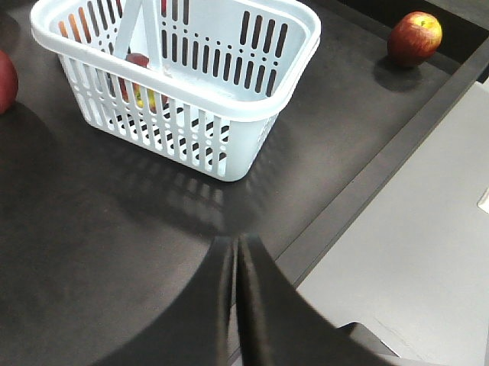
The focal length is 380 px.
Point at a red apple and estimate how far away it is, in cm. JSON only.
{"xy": [415, 38], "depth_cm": 57.8}
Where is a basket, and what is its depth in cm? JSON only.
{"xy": [230, 59], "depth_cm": 55.8}
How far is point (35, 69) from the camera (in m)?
0.544
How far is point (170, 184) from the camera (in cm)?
44.9
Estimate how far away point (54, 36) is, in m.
0.355
